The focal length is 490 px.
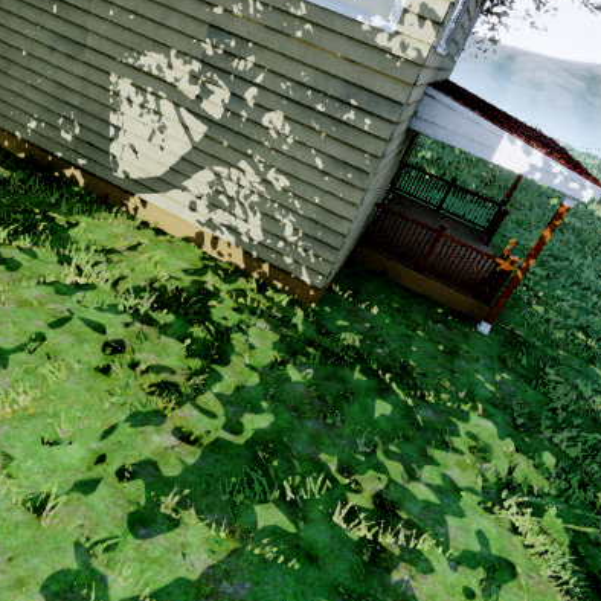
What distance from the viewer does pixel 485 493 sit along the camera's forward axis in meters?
5.99

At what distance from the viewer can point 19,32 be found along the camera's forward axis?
7.66 m

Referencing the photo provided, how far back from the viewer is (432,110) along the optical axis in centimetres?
807

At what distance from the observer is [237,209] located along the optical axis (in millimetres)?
7718

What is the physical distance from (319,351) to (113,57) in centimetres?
555

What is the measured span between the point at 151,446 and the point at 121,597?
136cm

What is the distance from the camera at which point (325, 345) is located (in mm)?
7276

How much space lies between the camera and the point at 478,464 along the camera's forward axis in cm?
636

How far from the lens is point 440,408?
703 centimetres

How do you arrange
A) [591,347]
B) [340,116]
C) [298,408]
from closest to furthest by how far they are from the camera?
[298,408] < [340,116] < [591,347]

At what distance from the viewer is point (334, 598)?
4.30 meters

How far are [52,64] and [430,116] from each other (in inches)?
251

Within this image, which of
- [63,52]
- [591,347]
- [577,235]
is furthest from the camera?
[577,235]

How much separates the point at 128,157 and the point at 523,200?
18.1 metres

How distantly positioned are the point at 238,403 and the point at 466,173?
1861 cm

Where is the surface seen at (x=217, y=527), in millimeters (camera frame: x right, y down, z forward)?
(-744, 1984, 4413)

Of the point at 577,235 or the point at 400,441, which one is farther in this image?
the point at 577,235

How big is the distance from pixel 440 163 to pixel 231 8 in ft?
51.3

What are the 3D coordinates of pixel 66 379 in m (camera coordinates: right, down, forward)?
(-2.47, 0.81, 5.08)

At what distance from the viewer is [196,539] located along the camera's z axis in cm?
426

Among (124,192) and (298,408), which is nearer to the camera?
(298,408)

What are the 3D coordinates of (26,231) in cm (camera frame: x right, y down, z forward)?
(-402, -103, 692)

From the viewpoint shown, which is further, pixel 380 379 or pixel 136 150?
pixel 136 150
